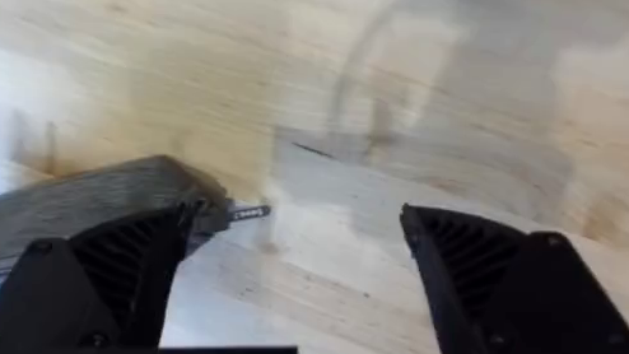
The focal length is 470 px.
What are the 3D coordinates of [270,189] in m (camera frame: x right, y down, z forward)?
(-0.033, 0.009, 0.347)

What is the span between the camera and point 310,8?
0.303 meters

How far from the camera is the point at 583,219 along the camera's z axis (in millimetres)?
308

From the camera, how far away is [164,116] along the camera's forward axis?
0.348 meters

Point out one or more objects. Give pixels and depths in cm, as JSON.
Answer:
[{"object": "bag", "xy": [70, 210], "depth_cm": 34.0}]

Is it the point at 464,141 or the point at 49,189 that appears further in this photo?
the point at 49,189

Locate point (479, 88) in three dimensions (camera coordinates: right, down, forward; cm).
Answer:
(10.3, -5.5, 29.7)

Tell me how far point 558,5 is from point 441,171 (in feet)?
0.385

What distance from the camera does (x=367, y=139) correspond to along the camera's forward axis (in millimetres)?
321

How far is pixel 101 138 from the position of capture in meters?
0.364

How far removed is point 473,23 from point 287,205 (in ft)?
0.571

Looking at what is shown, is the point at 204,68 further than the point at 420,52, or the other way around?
the point at 204,68

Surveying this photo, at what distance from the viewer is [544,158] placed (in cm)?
30.2

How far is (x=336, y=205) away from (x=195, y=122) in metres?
0.122

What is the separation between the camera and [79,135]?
0.368m

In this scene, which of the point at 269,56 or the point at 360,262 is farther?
the point at 360,262

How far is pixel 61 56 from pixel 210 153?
0.139m

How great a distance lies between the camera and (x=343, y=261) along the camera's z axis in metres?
0.351
